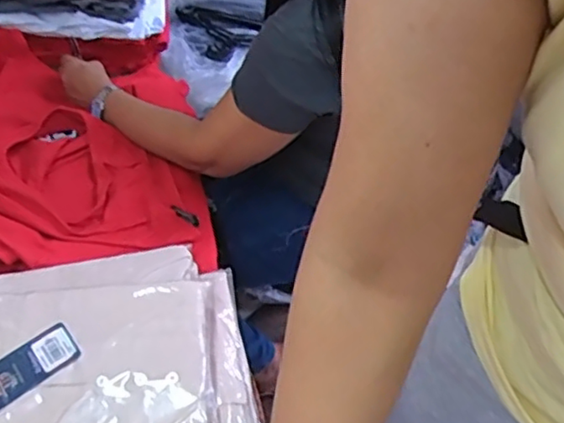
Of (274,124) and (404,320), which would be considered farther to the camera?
(274,124)

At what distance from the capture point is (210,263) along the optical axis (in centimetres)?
74.9

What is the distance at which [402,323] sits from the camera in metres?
0.348

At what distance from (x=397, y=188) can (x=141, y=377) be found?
0.380 m

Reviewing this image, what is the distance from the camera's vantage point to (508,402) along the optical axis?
49.3cm

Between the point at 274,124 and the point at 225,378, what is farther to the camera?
the point at 274,124

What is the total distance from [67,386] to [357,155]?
40.8 cm

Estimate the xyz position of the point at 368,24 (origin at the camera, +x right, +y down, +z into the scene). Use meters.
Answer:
(0.037, -0.079, 0.250)

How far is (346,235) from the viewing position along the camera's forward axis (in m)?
0.327

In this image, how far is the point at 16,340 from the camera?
0.602 meters

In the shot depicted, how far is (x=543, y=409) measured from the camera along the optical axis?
0.448 m

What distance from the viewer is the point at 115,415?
1.844 feet

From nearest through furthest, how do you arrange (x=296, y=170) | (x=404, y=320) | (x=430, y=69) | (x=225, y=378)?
(x=430, y=69) < (x=404, y=320) < (x=225, y=378) < (x=296, y=170)

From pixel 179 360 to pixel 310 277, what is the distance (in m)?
0.278

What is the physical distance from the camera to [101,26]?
101.9 cm

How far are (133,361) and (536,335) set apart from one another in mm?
355

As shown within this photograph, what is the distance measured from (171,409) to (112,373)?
68 mm

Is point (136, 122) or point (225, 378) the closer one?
point (225, 378)

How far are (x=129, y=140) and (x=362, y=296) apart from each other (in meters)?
0.673

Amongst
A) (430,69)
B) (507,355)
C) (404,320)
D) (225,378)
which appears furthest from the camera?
(225,378)

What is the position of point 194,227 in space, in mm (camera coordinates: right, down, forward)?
(-115, 19, 804)

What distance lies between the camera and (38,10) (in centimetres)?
102.6

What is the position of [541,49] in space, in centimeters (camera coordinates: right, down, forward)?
(11.0, -6.9, 25.3)
